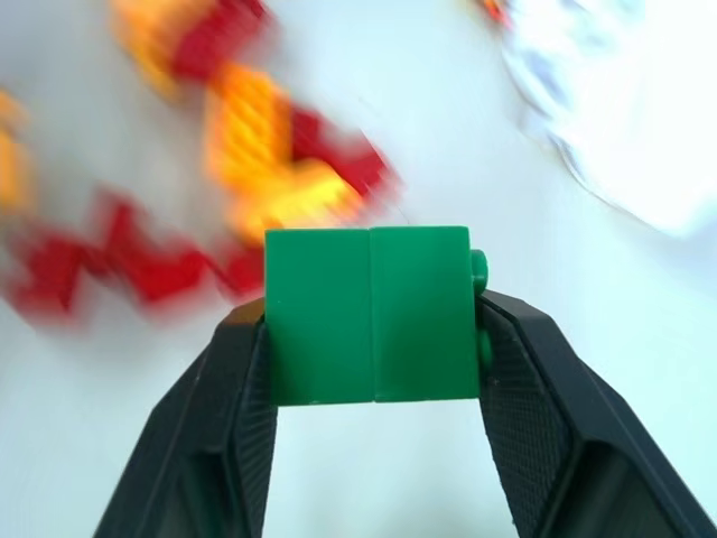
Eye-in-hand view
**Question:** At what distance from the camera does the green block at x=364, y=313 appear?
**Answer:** 8.4 centimeters

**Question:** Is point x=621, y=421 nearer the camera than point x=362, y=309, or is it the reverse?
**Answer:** point x=621, y=421

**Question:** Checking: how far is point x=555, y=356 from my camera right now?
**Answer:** 6.7 centimeters

